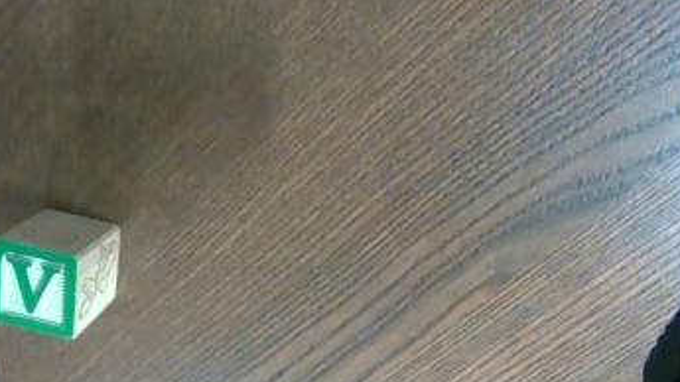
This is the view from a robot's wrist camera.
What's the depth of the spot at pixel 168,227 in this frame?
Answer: 21.8 cm
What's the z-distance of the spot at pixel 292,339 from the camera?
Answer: 22.5 cm
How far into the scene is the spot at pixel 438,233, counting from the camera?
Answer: 20.8 cm
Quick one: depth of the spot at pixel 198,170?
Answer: 21.1 cm
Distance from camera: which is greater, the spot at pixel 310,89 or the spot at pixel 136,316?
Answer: The spot at pixel 136,316
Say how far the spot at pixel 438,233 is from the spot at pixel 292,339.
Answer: 6.3 cm
